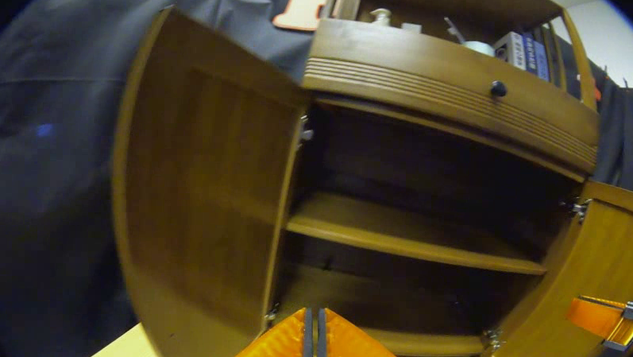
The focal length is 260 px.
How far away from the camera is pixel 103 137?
0.422m

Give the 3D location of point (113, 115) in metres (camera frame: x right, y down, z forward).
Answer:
(-0.465, -0.175, 0.435)

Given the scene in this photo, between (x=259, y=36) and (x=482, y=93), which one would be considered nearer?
(x=482, y=93)

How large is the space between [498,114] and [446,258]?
275mm

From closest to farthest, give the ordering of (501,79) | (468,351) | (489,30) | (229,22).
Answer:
1. (501,79)
2. (468,351)
3. (489,30)
4. (229,22)

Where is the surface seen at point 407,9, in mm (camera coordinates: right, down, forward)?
(266, -573, 563)

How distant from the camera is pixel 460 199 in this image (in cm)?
64.1

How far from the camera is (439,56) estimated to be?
0.863 ft

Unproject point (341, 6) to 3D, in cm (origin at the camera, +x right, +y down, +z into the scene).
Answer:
(5.9, -47.5, 48.5)

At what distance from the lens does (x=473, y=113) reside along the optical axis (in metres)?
0.272

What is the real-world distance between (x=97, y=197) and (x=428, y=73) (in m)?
0.712

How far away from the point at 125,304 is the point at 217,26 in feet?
3.479

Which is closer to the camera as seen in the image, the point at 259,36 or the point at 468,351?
the point at 468,351

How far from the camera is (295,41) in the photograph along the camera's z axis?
0.666 m

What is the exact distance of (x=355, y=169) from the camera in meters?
0.675

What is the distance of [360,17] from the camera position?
592mm

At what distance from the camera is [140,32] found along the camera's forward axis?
443 millimetres

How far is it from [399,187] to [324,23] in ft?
1.669

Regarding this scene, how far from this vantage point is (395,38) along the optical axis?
0.889 feet

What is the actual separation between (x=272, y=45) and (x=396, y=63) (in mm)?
556

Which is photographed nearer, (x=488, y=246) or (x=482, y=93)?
(x=482, y=93)

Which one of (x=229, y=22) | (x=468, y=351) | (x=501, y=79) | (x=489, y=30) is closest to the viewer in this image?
(x=501, y=79)

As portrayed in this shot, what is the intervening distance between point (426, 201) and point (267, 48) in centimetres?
69.9
